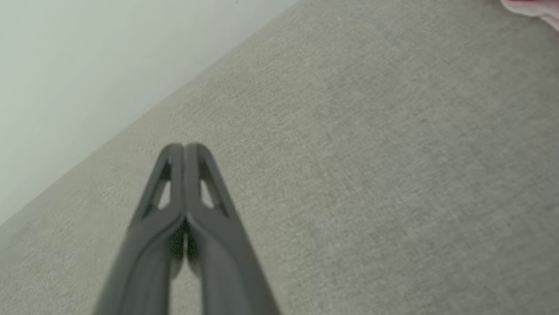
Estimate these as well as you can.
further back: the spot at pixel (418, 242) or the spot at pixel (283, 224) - The spot at pixel (283, 224)
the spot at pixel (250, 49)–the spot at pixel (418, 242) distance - 280 mm
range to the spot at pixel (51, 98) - 643 mm
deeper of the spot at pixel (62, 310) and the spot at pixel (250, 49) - The spot at pixel (250, 49)
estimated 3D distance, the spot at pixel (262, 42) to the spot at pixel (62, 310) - 304 mm
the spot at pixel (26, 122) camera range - 661 mm
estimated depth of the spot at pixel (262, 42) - 413 mm
